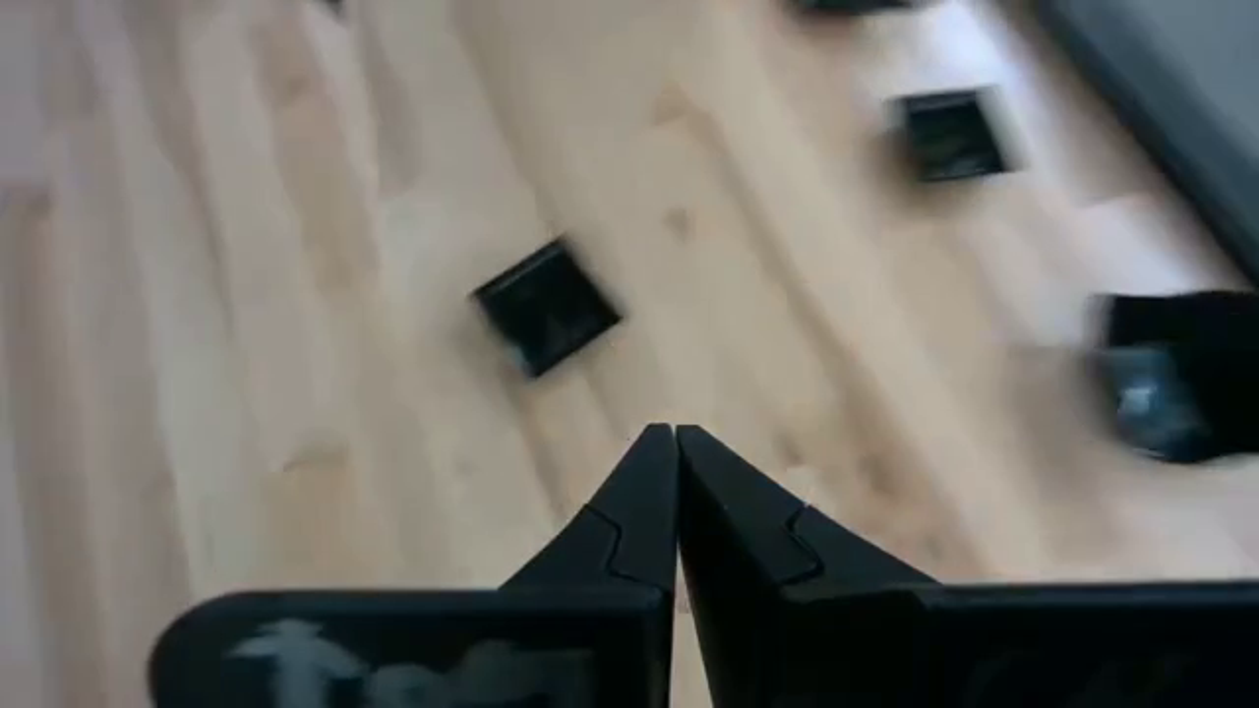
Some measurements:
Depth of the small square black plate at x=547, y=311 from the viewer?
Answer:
35.3cm
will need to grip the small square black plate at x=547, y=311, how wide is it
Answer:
5.7cm
